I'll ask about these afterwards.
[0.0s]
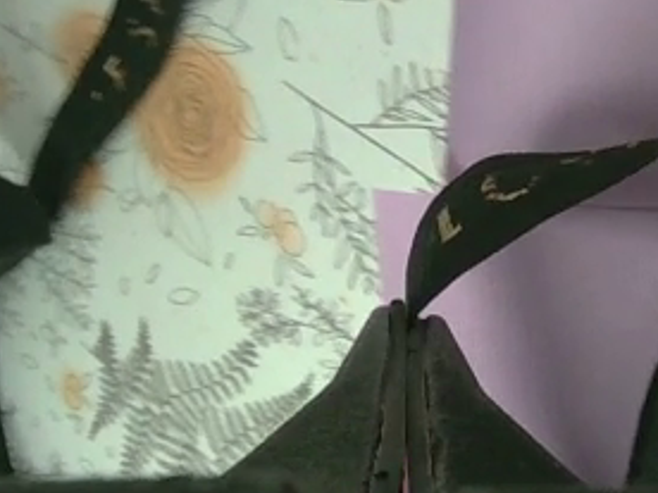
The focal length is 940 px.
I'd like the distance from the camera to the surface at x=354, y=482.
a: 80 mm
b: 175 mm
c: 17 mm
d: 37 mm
a
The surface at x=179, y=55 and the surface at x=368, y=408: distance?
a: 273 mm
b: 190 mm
b
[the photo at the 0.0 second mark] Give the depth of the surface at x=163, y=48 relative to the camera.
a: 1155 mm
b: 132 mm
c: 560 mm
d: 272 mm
d
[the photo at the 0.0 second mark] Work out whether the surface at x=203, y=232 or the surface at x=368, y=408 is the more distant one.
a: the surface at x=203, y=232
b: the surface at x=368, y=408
a
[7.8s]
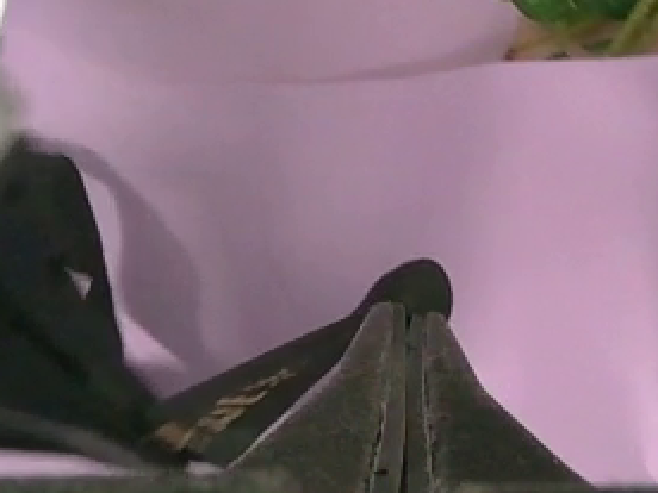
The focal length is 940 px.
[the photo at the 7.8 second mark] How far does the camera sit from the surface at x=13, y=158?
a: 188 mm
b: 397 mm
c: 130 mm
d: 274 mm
a
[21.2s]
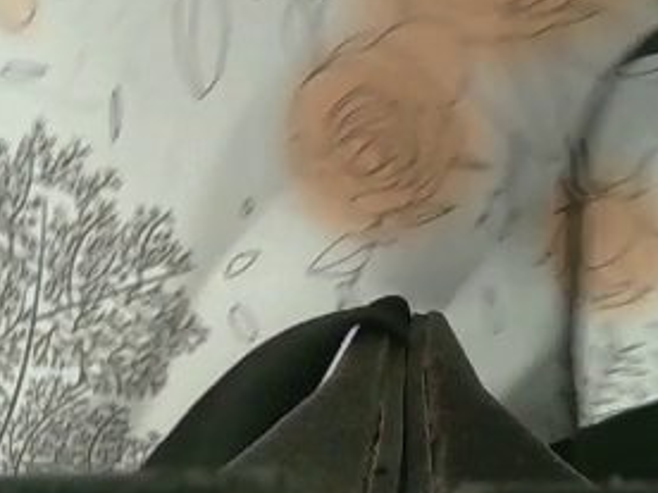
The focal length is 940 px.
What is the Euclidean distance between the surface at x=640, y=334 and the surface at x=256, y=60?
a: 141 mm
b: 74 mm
b
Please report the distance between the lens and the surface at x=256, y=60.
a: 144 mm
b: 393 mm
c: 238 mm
a
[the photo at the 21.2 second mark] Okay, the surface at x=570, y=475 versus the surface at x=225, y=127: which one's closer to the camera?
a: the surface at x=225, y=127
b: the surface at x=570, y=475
b
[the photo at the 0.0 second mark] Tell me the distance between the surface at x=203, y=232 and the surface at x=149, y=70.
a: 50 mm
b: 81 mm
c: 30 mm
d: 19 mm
a
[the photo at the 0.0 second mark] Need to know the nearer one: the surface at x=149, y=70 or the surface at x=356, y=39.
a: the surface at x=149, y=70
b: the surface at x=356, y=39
b
